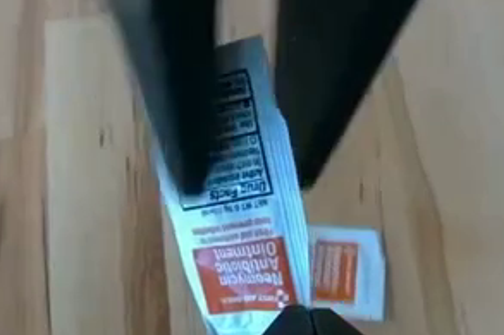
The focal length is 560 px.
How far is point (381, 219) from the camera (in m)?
0.20
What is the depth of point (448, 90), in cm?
20.7
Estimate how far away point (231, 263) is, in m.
0.11
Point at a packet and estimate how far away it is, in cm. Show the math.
Location: (253, 311)
Opposite edges: (168, 214), (297, 186)
Span in pixels = √((297 - 168)² + (214 - 186)²) = 132 px
Real span ≈ 2.7 cm
Distance from the camera = focal length · real span / span in pixels = 560 · 2.7 / 132 = 11.5 cm
